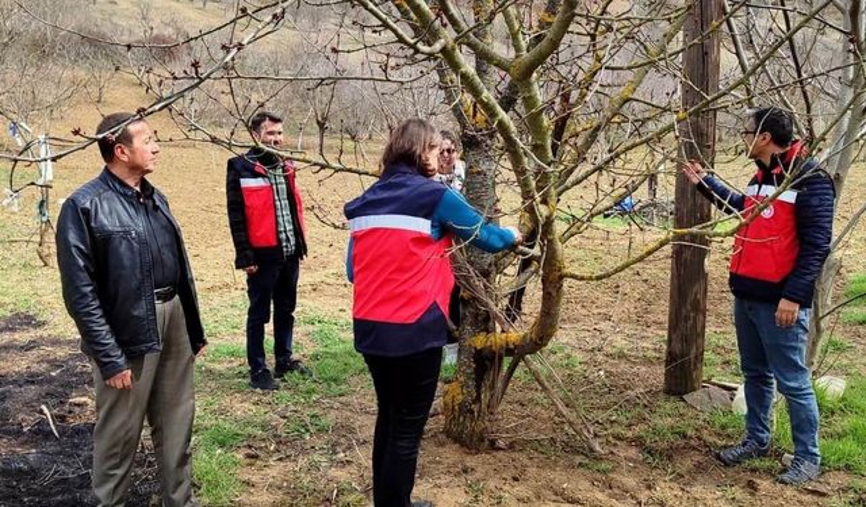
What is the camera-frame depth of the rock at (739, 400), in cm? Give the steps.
Edges: (739, 385), (743, 415)
Actual span across the line of sight ≈ 18.1 cm
Span in the image = sqrt((743 - 739)^2 + (415 - 385)^2) = 30 px
Focal length ≈ 800 px
Distance from the camera = focal length * actual span / span in the image = 800 * 18.1 / 30 = 482.7 cm
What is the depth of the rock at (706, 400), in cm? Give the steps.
Edges: (682, 398), (732, 394)
Actual span across the line of sight ≈ 30.9 cm
Span in the image = sqrt((732 - 682)^2 + (398 - 394)^2) = 50 px
Distance from the camera = focal length * actual span / span in the image = 800 * 30.9 / 50 = 494.4 cm
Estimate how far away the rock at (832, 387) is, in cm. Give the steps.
Edges: (814, 385), (846, 385)
Actual span across the line of sight ≈ 19.7 cm
Span in the image = 846 - 814 = 32 px
Distance from the camera = focal length * actual span / span in the image = 800 * 19.7 / 32 = 492.5 cm
